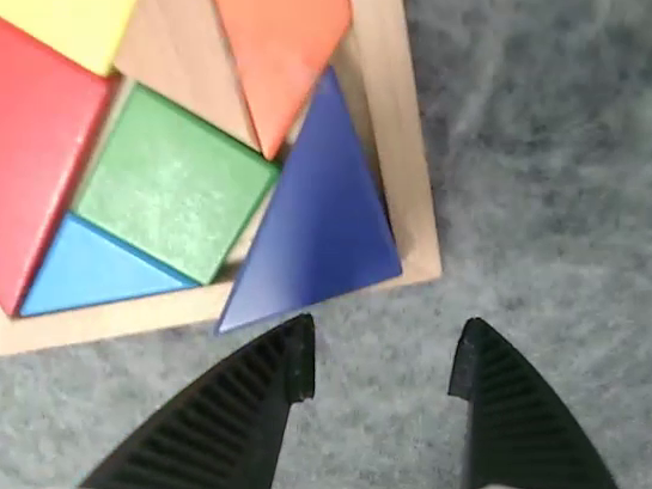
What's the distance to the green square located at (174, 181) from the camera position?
The depth is 12.6 cm.
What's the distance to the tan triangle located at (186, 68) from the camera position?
The depth is 11.6 cm.
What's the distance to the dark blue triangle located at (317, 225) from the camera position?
The depth is 12.4 cm.
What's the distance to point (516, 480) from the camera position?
The depth is 8.0 cm.
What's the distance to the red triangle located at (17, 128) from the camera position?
The depth is 12.1 cm.
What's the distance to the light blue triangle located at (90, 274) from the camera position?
The depth is 13.7 cm.
